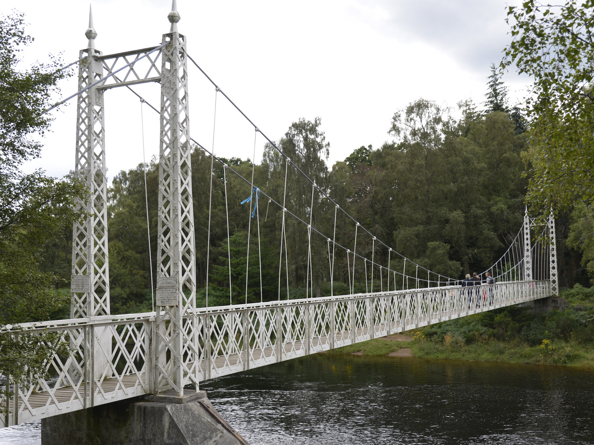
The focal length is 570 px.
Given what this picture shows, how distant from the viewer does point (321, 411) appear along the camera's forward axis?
1461 centimetres

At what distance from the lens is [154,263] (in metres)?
37.4

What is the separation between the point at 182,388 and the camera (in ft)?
26.0

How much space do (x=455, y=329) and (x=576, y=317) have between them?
17.1 feet

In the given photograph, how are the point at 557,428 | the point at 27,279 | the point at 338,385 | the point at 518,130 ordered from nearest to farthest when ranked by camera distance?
the point at 27,279, the point at 557,428, the point at 338,385, the point at 518,130

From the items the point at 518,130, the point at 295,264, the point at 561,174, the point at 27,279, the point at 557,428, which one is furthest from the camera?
the point at 518,130

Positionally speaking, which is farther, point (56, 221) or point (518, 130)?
point (518, 130)

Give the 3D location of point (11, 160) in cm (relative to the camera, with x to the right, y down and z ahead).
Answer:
(-272, -59, 552)

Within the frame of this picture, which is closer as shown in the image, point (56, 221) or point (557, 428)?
point (56, 221)

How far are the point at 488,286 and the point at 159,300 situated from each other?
1615cm

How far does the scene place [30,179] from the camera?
18.1ft

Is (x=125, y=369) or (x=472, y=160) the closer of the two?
(x=125, y=369)

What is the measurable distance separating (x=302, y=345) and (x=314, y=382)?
8162 millimetres

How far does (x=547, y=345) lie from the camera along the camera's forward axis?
23629mm

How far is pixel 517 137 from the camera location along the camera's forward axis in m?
33.8

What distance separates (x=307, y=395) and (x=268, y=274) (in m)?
15.2

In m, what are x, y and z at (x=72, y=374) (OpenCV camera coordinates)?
(-3.45, 2.34, 8.90)

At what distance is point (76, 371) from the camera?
8490 millimetres

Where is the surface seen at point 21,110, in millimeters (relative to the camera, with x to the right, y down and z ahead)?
(-2629, -1069, 5533)

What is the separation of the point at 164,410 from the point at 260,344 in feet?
9.76

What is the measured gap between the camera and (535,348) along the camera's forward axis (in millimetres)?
23840

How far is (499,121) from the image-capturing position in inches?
1335

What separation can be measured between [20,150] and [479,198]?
29414 millimetres
